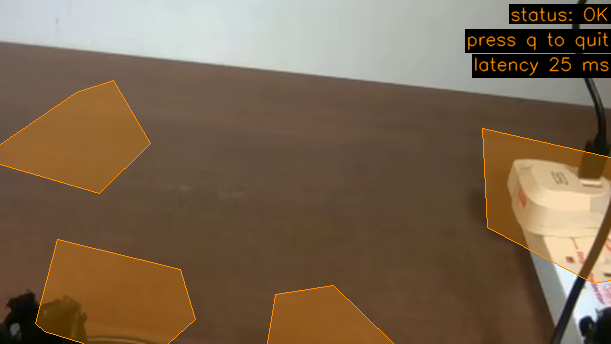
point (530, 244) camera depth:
0.368 m
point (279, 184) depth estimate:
0.434 m
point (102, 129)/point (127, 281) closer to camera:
point (127, 281)
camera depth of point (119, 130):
0.489 m
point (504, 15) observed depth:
0.558 m
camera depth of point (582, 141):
0.527 m
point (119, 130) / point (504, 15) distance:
0.418 m
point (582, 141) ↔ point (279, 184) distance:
0.326 m
